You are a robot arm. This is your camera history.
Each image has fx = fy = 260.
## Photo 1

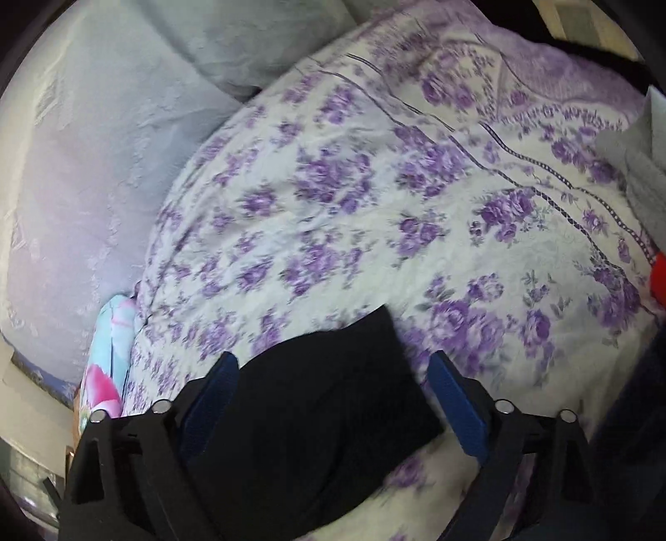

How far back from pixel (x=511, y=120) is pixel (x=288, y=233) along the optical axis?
by 12.9 cm

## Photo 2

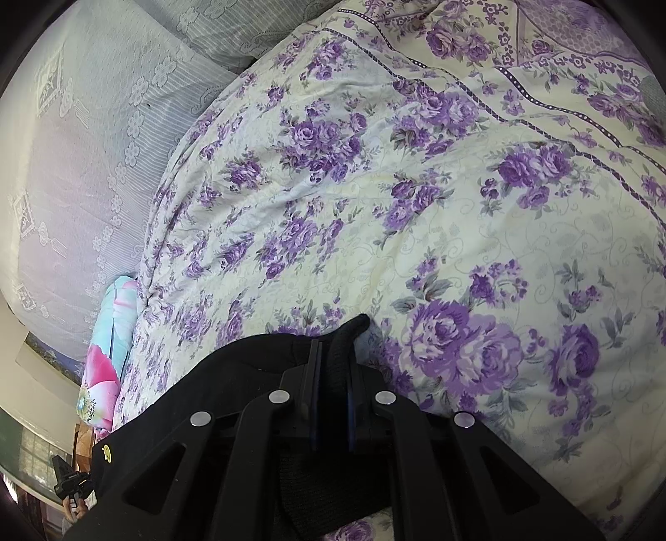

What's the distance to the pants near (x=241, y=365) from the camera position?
13.6 cm, roughly.

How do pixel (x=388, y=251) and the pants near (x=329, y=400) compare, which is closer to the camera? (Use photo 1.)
That's the pants near (x=329, y=400).

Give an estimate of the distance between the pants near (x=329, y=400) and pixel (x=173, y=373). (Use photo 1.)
Straight line: 30.8 cm.

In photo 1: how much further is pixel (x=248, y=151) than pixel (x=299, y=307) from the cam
Close to 6.7 cm.

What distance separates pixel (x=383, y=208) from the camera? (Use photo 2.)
Close to 14.8 cm.

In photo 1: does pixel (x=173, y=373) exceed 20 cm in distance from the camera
Yes.

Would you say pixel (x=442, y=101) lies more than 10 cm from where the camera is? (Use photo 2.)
Yes.

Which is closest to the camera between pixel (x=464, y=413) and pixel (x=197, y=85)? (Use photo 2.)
Pixel (x=464, y=413) is the nearer one.

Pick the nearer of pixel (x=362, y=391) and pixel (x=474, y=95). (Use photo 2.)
Pixel (x=362, y=391), I think.

